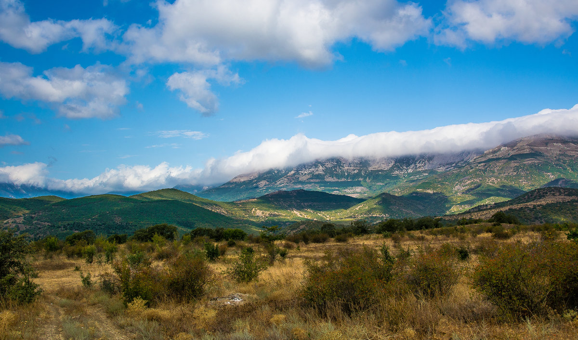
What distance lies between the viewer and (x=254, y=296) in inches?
450

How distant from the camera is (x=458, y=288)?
9.40 m

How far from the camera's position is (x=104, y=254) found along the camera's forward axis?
30781mm

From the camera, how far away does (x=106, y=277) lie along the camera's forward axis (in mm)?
15234

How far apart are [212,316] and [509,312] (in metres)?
8.01

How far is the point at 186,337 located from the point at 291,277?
8030mm

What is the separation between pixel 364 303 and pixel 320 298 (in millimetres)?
1335

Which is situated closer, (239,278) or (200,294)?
(200,294)

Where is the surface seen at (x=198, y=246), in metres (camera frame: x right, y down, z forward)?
(-12.66, 10.65, 37.84)

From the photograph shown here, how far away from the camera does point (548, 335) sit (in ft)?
17.2

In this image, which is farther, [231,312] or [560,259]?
[231,312]

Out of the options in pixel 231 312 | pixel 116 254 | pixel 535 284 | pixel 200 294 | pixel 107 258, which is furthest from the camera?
pixel 116 254

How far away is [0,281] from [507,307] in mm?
16884

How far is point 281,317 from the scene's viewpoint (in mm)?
7758

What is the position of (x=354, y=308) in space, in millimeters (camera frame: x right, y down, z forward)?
(1891, 3997, 7805)

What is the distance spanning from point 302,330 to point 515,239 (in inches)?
1196

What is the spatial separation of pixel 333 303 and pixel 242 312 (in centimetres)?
321

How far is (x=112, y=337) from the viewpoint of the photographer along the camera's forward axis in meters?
8.09

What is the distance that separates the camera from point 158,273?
39.8 ft

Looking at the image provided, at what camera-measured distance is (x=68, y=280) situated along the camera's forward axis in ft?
59.9

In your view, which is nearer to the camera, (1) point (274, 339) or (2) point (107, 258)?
(1) point (274, 339)

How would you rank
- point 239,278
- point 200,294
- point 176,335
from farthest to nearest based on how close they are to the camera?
point 239,278 > point 200,294 > point 176,335

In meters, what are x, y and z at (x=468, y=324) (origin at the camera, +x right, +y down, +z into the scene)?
(4.08, 3.51, 6.15)
